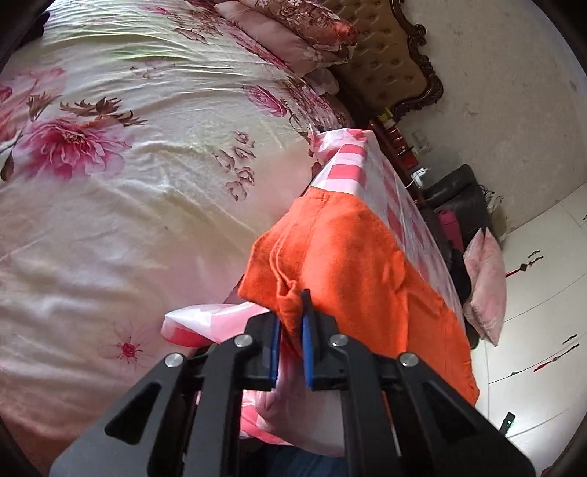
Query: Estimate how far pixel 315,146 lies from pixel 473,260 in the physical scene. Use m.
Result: About 1.110 m, straight-line.
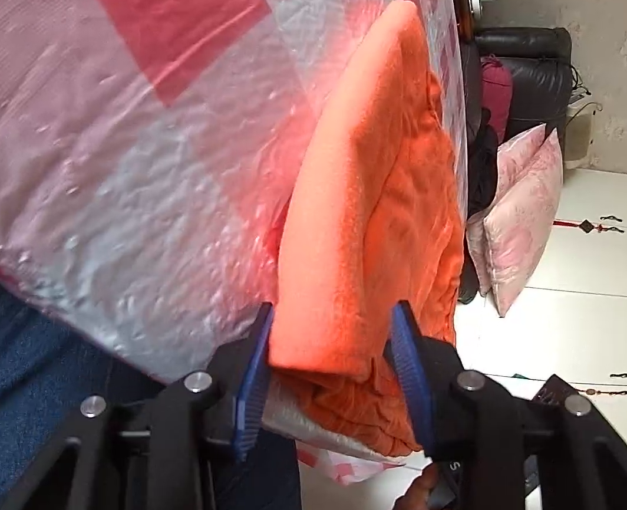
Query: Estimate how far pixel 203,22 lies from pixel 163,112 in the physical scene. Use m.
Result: About 0.029 m, straight-line.
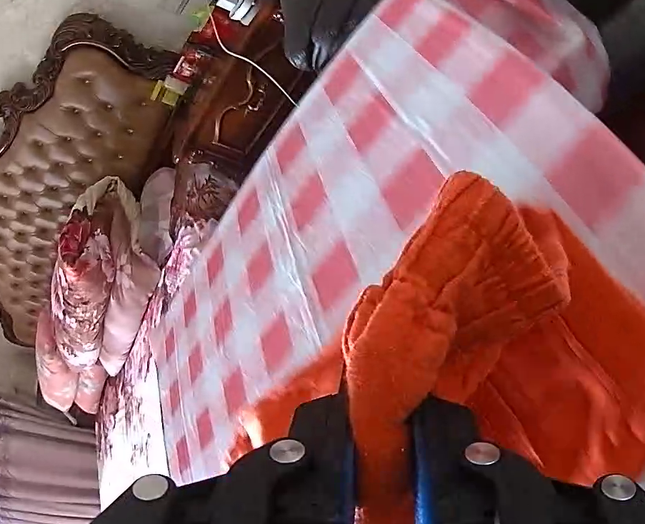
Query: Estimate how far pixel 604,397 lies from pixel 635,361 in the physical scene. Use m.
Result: About 0.023 m, straight-line.
